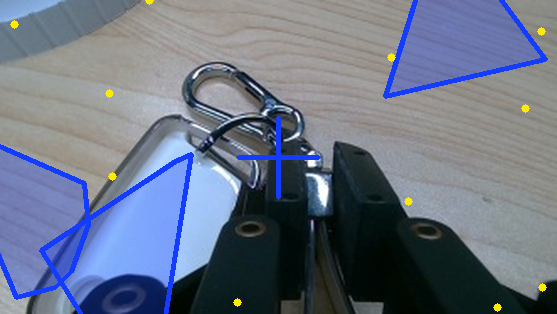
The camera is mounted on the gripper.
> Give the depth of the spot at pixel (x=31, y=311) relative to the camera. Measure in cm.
9.8
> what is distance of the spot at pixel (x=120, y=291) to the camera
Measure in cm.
6.0
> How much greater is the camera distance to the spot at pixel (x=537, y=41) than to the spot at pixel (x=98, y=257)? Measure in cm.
4.2
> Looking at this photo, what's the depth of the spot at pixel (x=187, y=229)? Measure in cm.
9.2
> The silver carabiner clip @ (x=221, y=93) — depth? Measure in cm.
13.0
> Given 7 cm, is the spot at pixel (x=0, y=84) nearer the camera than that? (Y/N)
N
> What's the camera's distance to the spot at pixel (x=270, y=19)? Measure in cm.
14.7
